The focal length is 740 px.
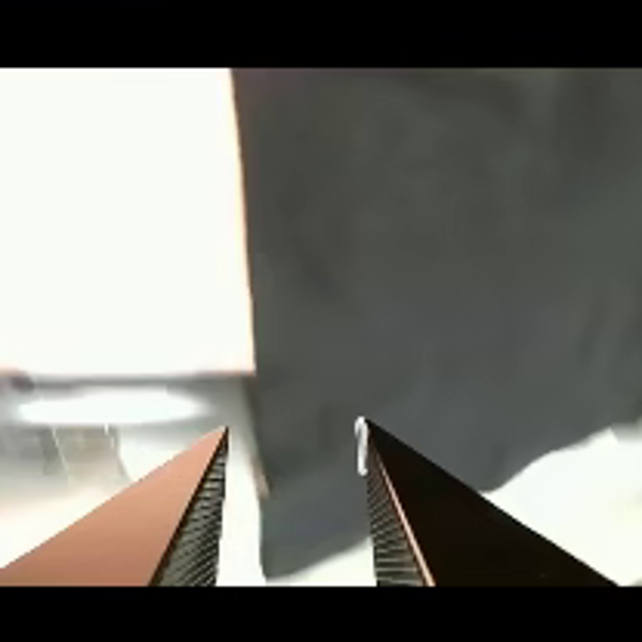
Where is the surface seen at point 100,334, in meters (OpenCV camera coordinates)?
(-0.067, 0.004, 0.224)

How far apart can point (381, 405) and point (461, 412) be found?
4.7 centimetres

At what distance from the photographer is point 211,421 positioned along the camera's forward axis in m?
0.277

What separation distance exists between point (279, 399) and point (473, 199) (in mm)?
103

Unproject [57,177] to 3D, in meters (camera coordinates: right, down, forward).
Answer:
(-0.066, -0.036, 0.184)

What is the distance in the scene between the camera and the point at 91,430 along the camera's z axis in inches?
9.91

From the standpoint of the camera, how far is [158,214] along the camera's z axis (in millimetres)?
204

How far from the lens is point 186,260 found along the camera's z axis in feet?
0.720

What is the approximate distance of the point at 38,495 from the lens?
264 millimetres

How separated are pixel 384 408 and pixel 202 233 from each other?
0.449 feet

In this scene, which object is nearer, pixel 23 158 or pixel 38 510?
pixel 23 158

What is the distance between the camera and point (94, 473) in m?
0.268

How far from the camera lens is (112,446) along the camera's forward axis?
262 mm

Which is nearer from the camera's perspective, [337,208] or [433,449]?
[337,208]

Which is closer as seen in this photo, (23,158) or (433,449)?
(23,158)

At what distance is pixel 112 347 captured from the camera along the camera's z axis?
0.754ft

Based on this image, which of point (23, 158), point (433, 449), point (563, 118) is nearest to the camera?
point (23, 158)

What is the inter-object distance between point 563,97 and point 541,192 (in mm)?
38

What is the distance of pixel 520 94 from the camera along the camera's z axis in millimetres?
234

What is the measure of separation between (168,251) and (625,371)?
0.254 metres

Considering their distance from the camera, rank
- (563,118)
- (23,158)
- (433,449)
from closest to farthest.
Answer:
(23,158) < (563,118) < (433,449)

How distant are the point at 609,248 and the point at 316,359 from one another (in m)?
0.134

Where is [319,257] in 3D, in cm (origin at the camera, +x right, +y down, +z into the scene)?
(-0.1, -2.1, 24.3)
